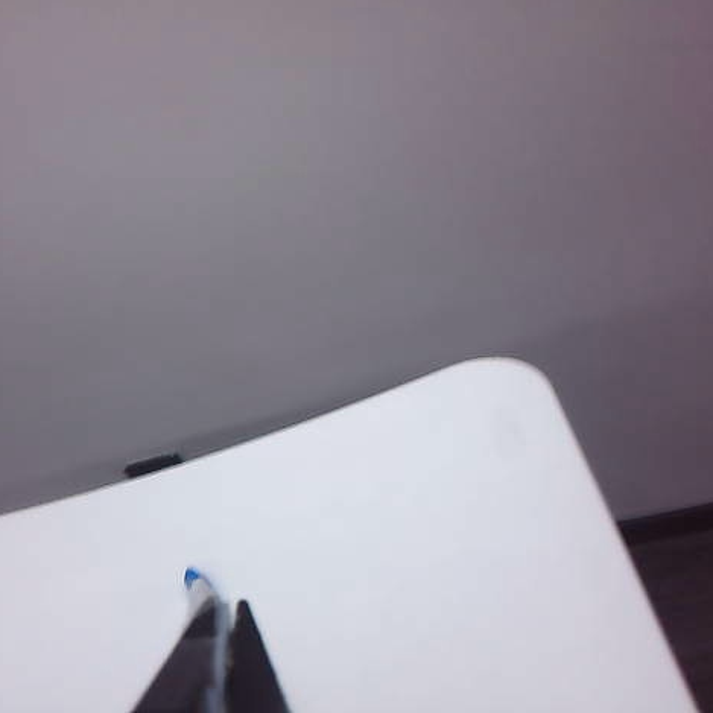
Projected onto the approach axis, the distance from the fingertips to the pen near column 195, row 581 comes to 23.4 centimeters.
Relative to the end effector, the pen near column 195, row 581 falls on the left.
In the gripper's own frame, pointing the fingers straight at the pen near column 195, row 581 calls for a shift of 5.7 centimeters left and 27.6 centimeters down.
